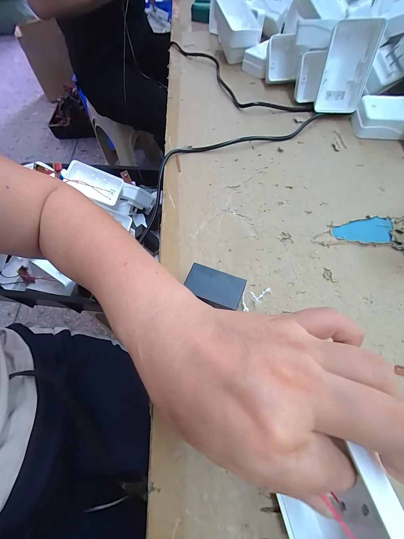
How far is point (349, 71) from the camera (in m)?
0.281
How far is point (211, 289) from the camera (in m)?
0.189
